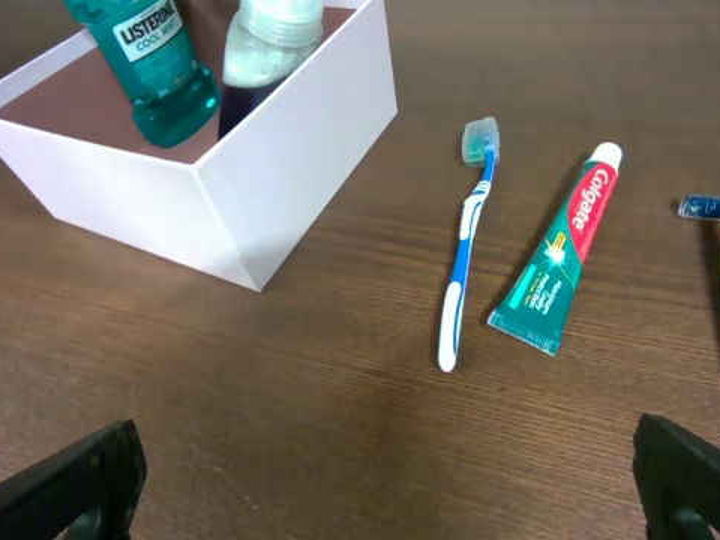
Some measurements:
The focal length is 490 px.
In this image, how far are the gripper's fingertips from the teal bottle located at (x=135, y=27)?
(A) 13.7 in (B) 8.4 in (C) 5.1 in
A

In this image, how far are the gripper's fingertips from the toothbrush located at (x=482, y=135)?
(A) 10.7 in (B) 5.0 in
A

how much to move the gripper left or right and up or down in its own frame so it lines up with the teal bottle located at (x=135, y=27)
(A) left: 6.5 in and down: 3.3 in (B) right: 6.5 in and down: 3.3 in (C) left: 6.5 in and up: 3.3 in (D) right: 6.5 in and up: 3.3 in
C

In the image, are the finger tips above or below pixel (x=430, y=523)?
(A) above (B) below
A

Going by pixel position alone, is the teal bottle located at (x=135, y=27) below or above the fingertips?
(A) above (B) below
A

